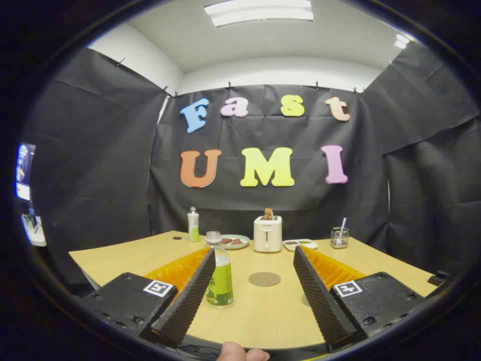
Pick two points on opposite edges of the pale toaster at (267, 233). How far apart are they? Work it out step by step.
True size ≈ 12.2 cm
Edge pixels: (253, 233), (281, 233)
Size in pixels = 281 - 253 = 28 px
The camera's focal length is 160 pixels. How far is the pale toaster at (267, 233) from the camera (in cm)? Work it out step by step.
Depth = focal length · true size / size in pixels = 160 · 12.2 / 28 = 69.7 cm
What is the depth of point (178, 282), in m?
0.078
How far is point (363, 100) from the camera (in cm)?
101.5
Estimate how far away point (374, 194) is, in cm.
88.5
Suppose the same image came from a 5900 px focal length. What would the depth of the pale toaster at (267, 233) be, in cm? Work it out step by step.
Depth = focal length · true size / size in pixels = 5900 · 12.2 / 28 = 2570.7 cm
